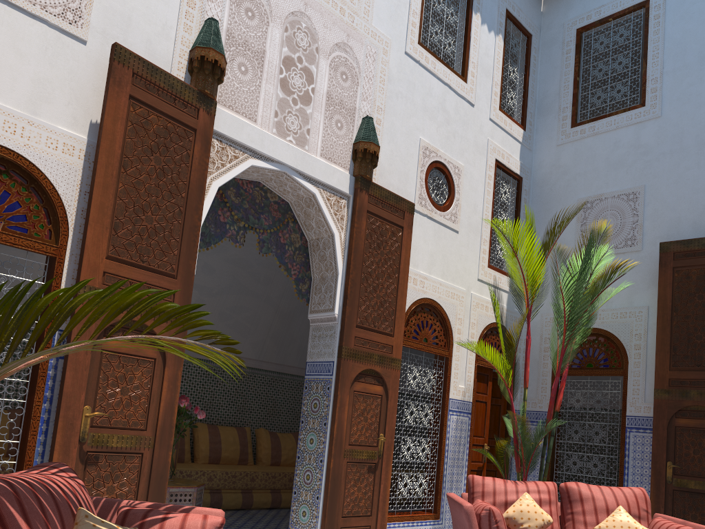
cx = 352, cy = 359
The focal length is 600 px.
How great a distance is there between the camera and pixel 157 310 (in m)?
2.15

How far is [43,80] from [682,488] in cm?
460

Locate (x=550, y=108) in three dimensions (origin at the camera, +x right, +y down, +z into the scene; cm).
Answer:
(186, -235, 565)

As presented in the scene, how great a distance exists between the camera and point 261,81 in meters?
3.47

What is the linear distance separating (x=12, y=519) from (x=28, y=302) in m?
0.66

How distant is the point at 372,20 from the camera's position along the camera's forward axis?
163 inches

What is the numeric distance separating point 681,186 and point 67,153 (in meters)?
4.36

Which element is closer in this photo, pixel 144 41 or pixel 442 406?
pixel 144 41

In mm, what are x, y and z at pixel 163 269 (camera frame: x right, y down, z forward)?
(-923, -440, 2946)

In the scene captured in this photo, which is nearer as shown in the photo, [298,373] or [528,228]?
[528,228]

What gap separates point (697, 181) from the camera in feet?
15.2

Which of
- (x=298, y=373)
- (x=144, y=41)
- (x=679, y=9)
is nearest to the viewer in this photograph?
(x=144, y=41)

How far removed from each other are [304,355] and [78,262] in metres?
4.04

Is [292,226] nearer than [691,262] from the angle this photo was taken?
Yes

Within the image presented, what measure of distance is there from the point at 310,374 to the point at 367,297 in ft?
2.08

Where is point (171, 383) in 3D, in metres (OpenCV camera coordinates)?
(-0.89, 0.12, 2.97)

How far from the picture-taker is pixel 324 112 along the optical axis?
3814mm

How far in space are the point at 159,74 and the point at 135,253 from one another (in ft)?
2.94

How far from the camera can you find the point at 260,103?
346cm

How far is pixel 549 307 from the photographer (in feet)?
17.6

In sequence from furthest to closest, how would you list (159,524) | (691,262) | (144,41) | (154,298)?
(691,262)
(144,41)
(154,298)
(159,524)

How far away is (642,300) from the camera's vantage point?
4793 mm

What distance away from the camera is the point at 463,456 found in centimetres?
483
